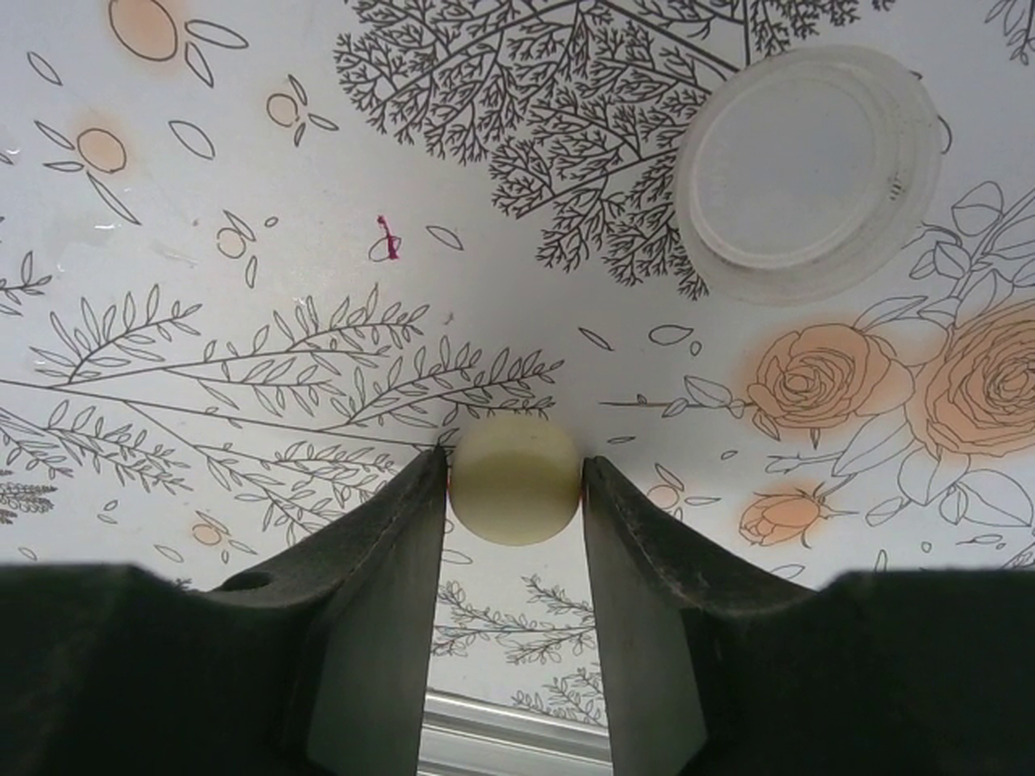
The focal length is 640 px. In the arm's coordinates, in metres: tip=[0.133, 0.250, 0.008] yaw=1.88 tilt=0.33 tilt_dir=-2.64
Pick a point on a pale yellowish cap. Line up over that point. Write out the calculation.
Pale yellowish cap: at (515, 479)
Spot straight below the gripper: (513, 467)
Error right in the image ≈ 0.001 m
Error up in the image ≈ 0.006 m
Image right, in the arm's axes = (cos(yaw), sin(yaw)) = (cos(1.88), sin(1.88)) = (-0.304, 0.953)
Image up, in the arm's axes = (-sin(yaw), cos(yaw)) = (-0.953, -0.304)
Move = error right × image right + error up × image up = 0.001 × (-0.304, 0.953) + 0.006 × (-0.953, -0.304) = (-0.006, -0.001) m
Target = tip + move = (0.133, 0.250) + (-0.006, -0.001) = (0.127, 0.249) m
Length of the move = √((-0.006)² + (-0.001)²) = 0.006 m
Lined up before the move (within 0.02 m)? 0.006 < 0.02, so yes
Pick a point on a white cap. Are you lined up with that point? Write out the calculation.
White cap: at (809, 170)
Spot straight below the gripper: (513, 467)
Error right in the image ≈ 0.053 m
Error up in the image ≈ 0.069 m
Image right, in the arm's axes = (cos(yaw), sin(yaw)) = (cos(1.88), sin(1.88)) = (-0.304, 0.953)
Image up, in the arm's axes = (-sin(yaw), cos(yaw)) = (-0.953, -0.304)
Move = error right × image right + error up × image up = 0.053 × (-0.304, 0.953) + 0.069 × (-0.953, -0.304) = (-0.082, 0.030) m
Target = tip + move = (0.133, 0.250) + (-0.082, 0.030) = (0.051, 0.280) m
Length of the move = √((-0.082)² + 0.030²) = 0.087 m
Lined up (within 0.02 m)? 0.087 ≥ 0.02, so no
